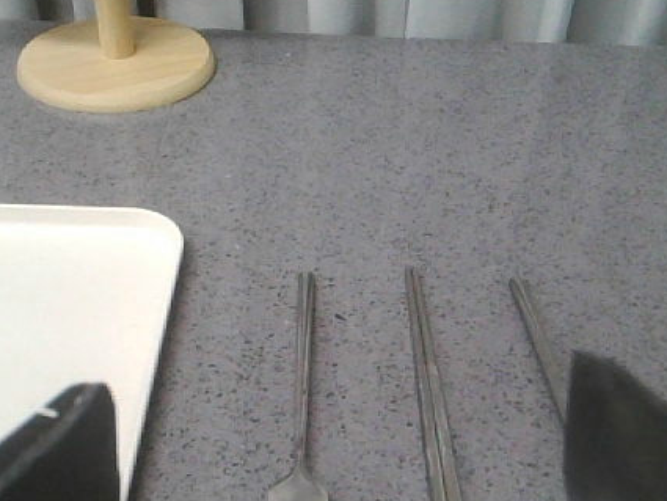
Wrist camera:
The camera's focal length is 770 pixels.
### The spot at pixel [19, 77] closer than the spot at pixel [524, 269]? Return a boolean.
false

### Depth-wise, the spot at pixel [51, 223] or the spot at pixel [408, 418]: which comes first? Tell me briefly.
Looks like the spot at pixel [408, 418].

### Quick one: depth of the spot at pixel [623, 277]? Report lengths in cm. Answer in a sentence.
I'd say 43.8 centimetres.

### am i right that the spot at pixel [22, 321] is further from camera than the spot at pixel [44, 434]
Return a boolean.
true

